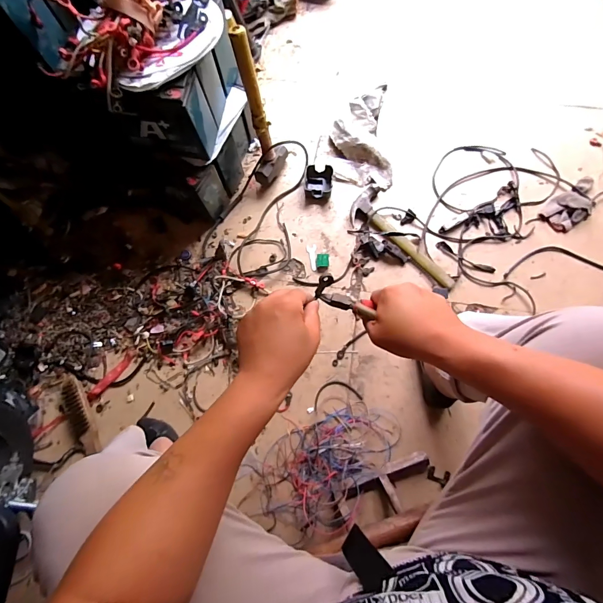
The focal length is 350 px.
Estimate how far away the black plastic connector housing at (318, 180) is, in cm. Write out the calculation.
Endpoints: (314, 164), (314, 200)
Actual span ≈ 9.3 cm
Span in pixels = 200 - 164 = 36 px
Distance from the camera = focal length · actual span / span in pixels = 350 · 9.3 / 36 = 90.4 cm
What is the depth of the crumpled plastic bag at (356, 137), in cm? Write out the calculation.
Endpoints: (375, 86), (382, 190)
Actual span ≈ 27.9 cm
Span in pixels = √((382 - 375)² + (190 - 86)²) = 104 px
Distance from the camera = focal length · actual span / span in pixels = 350 · 27.9 / 104 = 93.9 cm
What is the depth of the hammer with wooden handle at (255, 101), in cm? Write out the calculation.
Endpoints: (231, 15), (263, 189)
Actual span ≈ 39.6 cm
Span in pixels = √((263 - 231)² + (189 - 15)²) = 177 px
Distance from the camera = focal length · actual span / span in pixels = 350 · 39.6 / 177 = 78.3 cm
